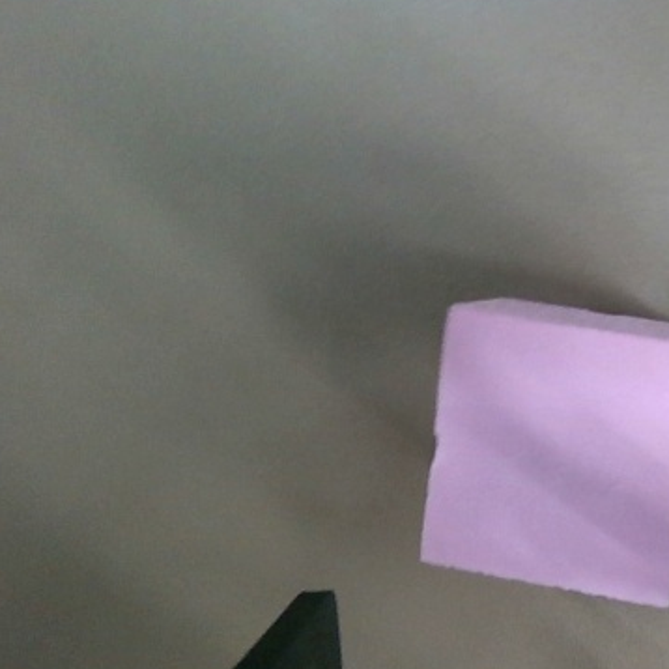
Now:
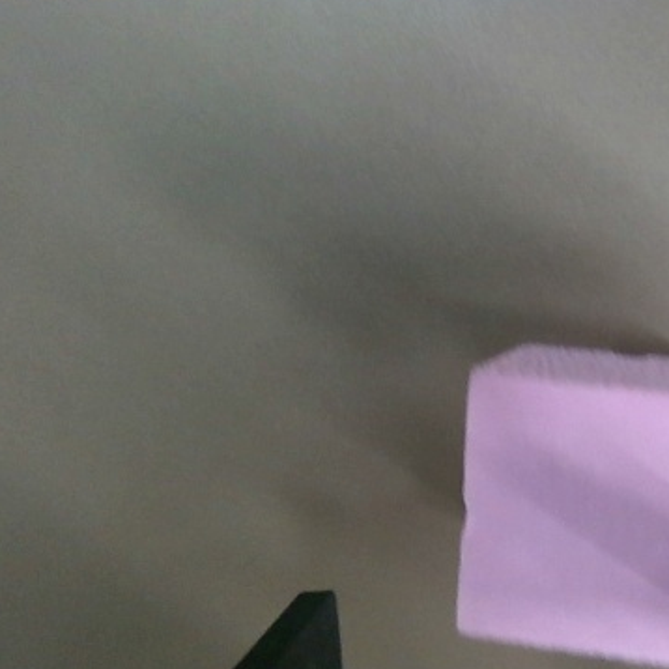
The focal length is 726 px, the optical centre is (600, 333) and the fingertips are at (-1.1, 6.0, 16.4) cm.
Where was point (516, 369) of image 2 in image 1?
[492, 308]
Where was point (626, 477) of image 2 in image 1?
[594, 414]
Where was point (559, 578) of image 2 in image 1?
[524, 510]
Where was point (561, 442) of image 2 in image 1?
[533, 378]
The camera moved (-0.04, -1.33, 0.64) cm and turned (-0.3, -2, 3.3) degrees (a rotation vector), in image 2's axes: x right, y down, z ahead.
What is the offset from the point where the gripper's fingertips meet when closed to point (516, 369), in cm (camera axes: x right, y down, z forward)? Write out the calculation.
In image 1: (492, 308)
Lens distortion: small
With the camera's turn undone = (492, 308) rotated by (0.3, 2, -3.3) degrees = (516, 310)
Shift in y = 310 - 369 = -59 px
Pixels from centre = 310 - 333 = -23 px
Depth = (focal length * move down - pixels from centre * move ahead) / shift = (726 * (-1.33) - (-23) * 0.64) / (-59) = (-965.58 - (-14.72)) / (-59) = -950.86 / (-59) = 16.1 cm
Right of the camera = (x - centre x) * depth / focal length = (516 - 600) * 16.1 / 726 = -1.9 cm
Down from the camera = (y - centre y) * depth / focal length = (369 - 333) * 16.1 / 726 = 0.8 cm
From the fingertips = (right, down, depth) - fingertips = (-1.9, 0.8, 16.1) - (-1.1, 6.0, 16.4) = (-0.8, -5.2, -0.3) cm
Would closing now pinch that exact spot? no
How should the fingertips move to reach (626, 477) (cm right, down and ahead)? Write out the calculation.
In image 1: (594, 414)
Lens distortion: small
With the camera's turn undone = (594, 414) rotated by (0.3, 2, -3.3) degrees = (624, 410)
Shift in y = 410 - 477 = -67 px
Pixels from centre = 410 - 333 = 77 px
Depth = (focal length * move down - pixels from centre * move ahead) / shift = (726 * (-1.33) - 77 * 0.64) / (-67) = (-965.58 - 49.28) / (-67) = -1014.86 / (-67) = 15.1 cm
Right of the camera = (x - centre x) * depth / focal length = (626 - 600) * 15.1 / 726 = 0.5 cm
Down from the camera = (y - centre y) * depth / focal length = (477 - 333) * 15.1 / 726 = 3.0 cm
From the fingertips = (right, down, depth) - fingertips = (0.5, 3.0, 15.1) - (-1.1, 6.0, 16.4) = (1.6, -3.0, -1.3) cm
Would closing now pinch that exact spot? no
